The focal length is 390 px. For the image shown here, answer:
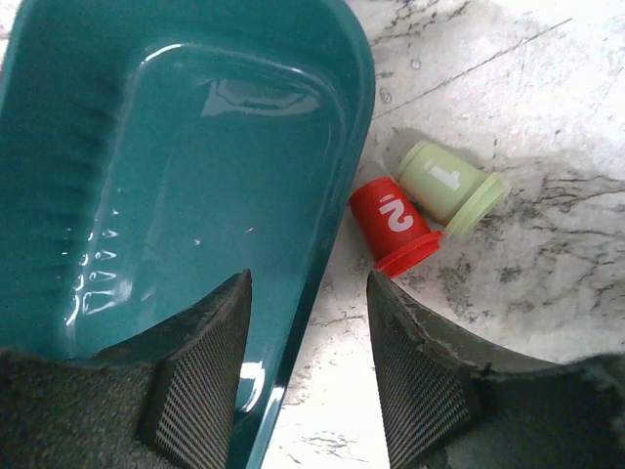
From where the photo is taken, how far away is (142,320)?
0.23m

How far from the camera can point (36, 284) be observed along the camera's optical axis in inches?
7.97

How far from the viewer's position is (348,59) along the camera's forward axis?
17.0cm

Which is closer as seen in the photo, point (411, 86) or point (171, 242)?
point (411, 86)

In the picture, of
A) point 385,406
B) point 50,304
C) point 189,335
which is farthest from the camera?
point 50,304

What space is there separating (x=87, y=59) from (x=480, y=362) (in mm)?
220

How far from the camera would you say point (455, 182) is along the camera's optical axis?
16.7 centimetres

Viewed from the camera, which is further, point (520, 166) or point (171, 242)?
point (171, 242)

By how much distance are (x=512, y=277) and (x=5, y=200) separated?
0.25m

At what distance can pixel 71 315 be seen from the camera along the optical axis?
228mm

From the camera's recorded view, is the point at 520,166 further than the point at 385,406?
Yes

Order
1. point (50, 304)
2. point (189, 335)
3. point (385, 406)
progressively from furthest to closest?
1. point (50, 304)
2. point (385, 406)
3. point (189, 335)

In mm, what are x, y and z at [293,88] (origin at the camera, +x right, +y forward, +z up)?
(-12, 210, 81)

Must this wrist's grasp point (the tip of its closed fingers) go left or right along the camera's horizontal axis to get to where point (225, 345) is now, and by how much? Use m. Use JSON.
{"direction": "left", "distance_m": 0.018}

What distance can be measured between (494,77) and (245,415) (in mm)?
227

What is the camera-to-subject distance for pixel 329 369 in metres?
0.21

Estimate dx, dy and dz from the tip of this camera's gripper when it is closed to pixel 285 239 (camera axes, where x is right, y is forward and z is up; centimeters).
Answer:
(-1.1, 6.6, 1.6)

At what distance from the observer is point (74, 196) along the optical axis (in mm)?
212

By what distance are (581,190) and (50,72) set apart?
0.855ft

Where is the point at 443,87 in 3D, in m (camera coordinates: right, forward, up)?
(0.067, 0.198, 0.077)

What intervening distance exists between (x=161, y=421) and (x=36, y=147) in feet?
0.59

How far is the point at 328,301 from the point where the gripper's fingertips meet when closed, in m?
0.07

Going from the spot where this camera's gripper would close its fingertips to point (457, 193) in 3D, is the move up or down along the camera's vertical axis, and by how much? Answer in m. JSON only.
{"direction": "up", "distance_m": 0.037}

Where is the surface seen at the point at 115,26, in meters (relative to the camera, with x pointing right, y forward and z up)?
(-0.101, 0.192, 0.106)

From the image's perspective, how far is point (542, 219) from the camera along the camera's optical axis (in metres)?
0.19

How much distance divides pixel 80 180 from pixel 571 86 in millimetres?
262

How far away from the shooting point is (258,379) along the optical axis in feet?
0.72
